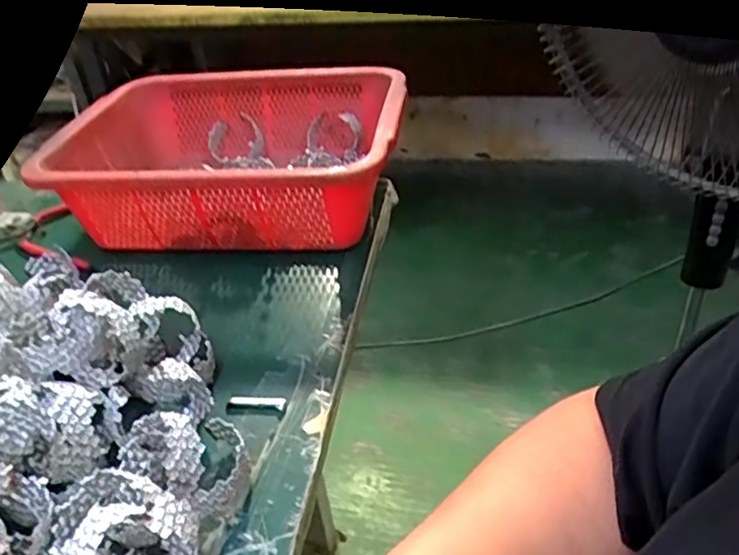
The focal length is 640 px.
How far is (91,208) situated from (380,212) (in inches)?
10.61

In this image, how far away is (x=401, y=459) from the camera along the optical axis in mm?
1271

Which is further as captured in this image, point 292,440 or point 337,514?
point 337,514

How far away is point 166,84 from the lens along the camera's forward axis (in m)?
0.72

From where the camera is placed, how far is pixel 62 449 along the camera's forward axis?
0.37m

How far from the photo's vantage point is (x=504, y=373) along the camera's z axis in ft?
4.90

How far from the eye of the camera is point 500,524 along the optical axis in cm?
27.3

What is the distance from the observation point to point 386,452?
1.28 meters

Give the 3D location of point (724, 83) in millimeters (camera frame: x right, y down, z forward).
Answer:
(286, -157, 513)

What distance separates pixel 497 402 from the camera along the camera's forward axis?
131.4cm

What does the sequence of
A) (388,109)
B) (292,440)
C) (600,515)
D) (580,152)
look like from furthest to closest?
(580,152) > (388,109) > (292,440) > (600,515)

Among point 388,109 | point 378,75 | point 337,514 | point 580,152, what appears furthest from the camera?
point 580,152

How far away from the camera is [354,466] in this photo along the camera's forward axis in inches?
49.13

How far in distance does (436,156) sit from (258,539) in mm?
1844

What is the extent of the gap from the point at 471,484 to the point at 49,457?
0.24 metres

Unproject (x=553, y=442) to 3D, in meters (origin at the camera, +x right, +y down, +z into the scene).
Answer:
(0.090, 0.080, 0.310)

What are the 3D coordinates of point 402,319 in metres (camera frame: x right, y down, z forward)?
(0.081, 0.102, 1.560)

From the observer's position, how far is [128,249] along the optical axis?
2.020ft

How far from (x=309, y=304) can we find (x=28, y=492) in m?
0.24

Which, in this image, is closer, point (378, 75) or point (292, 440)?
point (292, 440)

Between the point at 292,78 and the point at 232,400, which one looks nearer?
the point at 232,400

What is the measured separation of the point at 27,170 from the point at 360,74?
334 millimetres

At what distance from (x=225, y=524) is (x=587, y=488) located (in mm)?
210
